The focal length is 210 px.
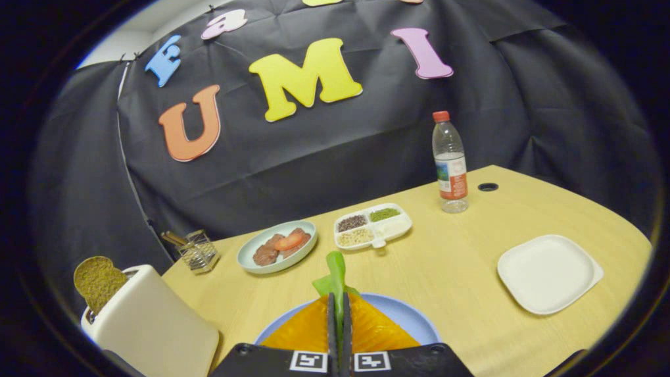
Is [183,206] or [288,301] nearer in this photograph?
[288,301]

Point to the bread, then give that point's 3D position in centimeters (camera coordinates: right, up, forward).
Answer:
(375, 332), at (1.9, -8.1, 7.9)

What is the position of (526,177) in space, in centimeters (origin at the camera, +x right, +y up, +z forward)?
(53.5, 5.1, 41.0)

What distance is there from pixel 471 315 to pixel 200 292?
1.730 feet

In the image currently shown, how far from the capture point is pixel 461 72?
602 millimetres

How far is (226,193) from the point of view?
28.92 inches

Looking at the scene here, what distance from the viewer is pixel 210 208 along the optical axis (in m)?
0.736

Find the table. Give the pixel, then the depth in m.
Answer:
(459,277), 0.220 m

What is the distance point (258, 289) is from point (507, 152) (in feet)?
3.358

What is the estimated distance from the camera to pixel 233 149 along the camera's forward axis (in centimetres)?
70.7

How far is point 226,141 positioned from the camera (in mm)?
700

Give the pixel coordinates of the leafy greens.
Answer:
(334, 277)

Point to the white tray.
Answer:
(550, 273)

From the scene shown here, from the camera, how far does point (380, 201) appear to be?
61.8cm

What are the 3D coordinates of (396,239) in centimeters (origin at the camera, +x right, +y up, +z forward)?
(11.7, -11.2, 38.1)

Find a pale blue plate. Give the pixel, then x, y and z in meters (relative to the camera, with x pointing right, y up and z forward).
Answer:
(410,320), at (0.077, -0.156, 0.167)

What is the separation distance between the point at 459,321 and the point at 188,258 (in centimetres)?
59.1

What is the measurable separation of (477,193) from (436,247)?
250mm

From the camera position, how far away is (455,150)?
1.168 ft

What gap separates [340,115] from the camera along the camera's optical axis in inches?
27.28

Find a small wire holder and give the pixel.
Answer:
(198, 249)

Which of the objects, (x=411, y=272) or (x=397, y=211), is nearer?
(x=411, y=272)

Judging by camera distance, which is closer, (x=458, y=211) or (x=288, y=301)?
(x=288, y=301)
